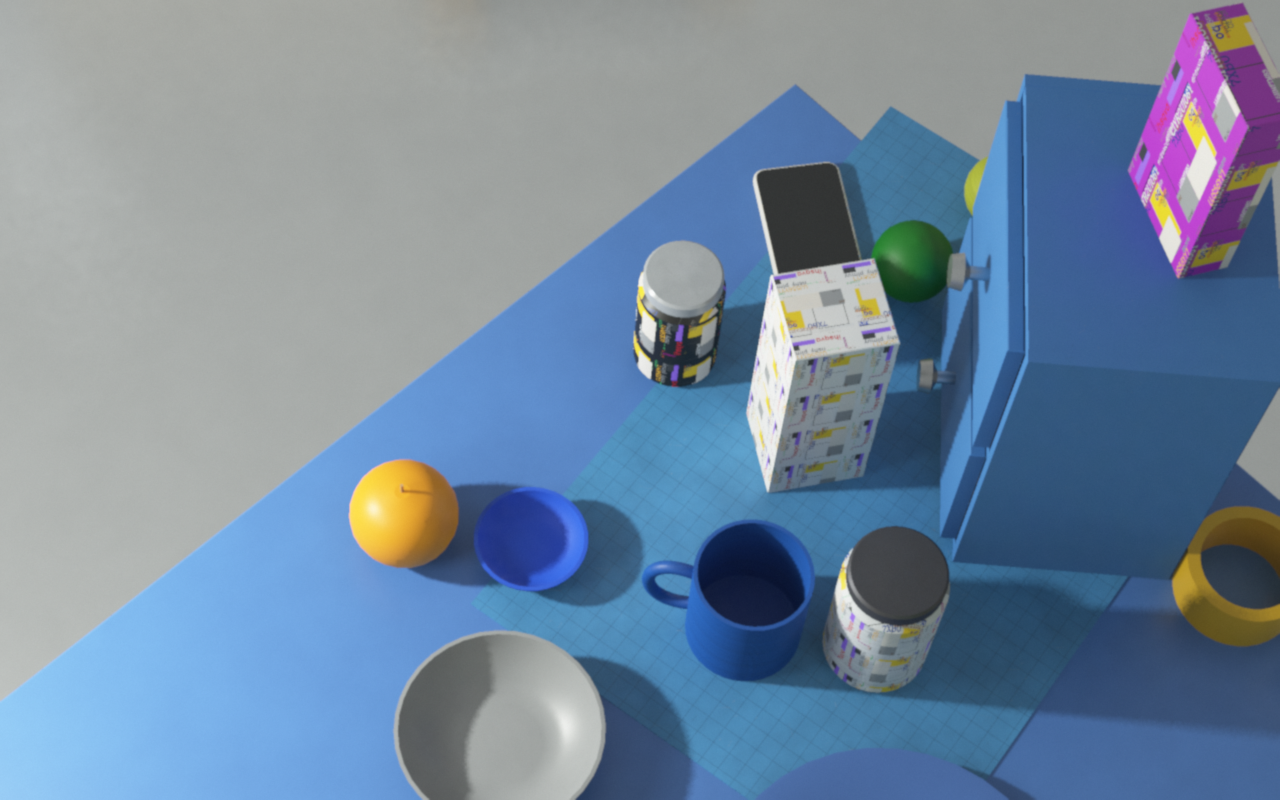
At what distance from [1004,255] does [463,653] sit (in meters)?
0.493

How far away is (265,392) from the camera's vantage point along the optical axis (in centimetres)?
267.5

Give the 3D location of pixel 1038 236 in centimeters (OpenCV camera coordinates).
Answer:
(27.0, -11.1, 164.8)

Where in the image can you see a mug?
(745, 593)

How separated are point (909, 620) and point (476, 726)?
332 millimetres

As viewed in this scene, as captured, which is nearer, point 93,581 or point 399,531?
point 399,531

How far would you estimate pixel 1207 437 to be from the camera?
167.4 centimetres

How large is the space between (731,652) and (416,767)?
0.243m

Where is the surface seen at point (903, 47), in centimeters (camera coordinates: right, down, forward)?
(31.8, -42.6, 293.9)

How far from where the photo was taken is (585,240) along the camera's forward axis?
2.787m

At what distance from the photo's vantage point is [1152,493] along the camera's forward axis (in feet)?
5.752

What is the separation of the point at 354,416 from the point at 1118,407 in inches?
47.33

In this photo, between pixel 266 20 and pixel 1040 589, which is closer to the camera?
pixel 1040 589

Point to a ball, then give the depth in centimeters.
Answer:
[912,260], 193.3 centimeters

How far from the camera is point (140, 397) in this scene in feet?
8.743

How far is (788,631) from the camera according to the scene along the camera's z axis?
5.774 ft

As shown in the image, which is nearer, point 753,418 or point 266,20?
point 753,418

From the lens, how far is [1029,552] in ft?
6.078

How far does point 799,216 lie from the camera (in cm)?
201.2
